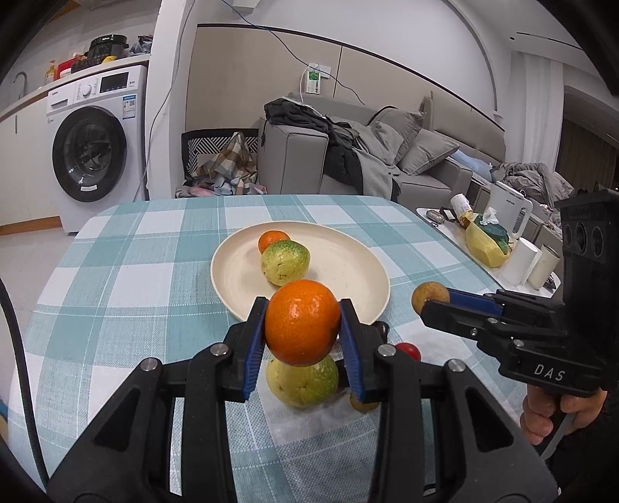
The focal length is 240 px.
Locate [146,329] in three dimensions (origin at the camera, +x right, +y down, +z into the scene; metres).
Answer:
(-0.147, 0.082, 0.178)

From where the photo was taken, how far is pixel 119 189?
0.88 meters

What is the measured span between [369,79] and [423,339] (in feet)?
6.08

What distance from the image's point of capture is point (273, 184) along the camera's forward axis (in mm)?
1130

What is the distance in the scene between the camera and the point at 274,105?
3.213 ft

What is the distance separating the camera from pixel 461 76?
1.58m

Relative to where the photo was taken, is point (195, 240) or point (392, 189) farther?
point (392, 189)

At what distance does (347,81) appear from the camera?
142.4cm

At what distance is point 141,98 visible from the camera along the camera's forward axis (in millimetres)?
738

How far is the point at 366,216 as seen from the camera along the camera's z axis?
460 mm

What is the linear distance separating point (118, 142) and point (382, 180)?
48.98 inches

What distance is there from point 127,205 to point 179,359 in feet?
1.15

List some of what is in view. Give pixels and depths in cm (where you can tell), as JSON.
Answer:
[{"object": "washing machine", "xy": [93, 155]}, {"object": "sofa", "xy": [420, 192], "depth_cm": 122.9}, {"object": "cream plate", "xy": [348, 263], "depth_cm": 30.9}, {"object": "kettle", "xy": [506, 217]}]

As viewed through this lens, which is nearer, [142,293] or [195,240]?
[142,293]

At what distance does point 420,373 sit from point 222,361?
71 mm

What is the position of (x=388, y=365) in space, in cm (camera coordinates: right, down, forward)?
(3.0, 4.3, 7.1)

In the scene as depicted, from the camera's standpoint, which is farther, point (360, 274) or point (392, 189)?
point (392, 189)

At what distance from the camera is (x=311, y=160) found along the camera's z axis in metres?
0.96
